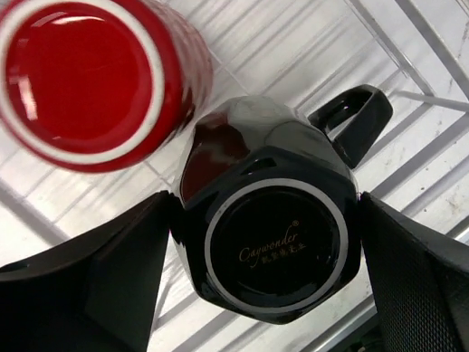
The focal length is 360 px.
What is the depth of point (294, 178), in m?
0.112
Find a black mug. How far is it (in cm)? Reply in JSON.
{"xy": [265, 230], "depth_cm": 11.6}
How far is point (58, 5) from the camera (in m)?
0.132
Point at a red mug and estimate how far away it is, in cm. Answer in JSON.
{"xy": [99, 73], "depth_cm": 14.0}
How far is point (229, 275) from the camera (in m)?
0.114
